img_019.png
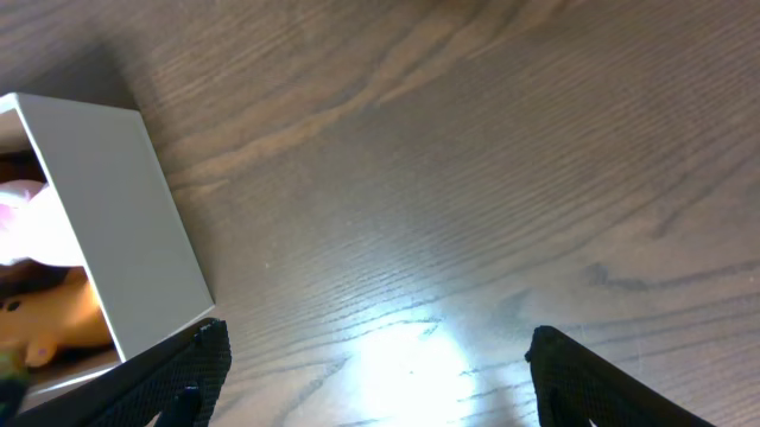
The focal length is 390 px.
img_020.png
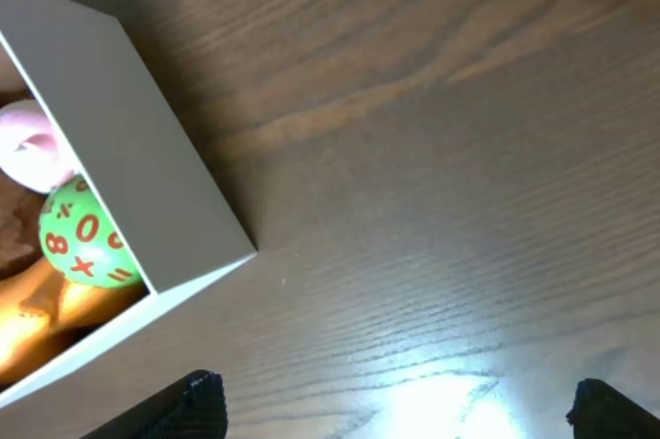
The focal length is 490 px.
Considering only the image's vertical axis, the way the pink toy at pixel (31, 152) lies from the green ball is up.
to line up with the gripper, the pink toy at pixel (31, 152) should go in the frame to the right.
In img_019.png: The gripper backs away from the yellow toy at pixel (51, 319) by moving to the right.
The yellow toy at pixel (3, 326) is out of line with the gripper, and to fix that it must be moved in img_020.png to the right.
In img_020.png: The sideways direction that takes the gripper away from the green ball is right.
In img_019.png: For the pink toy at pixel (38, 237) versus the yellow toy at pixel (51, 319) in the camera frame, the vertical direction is up.
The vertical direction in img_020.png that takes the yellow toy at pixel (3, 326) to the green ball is up.
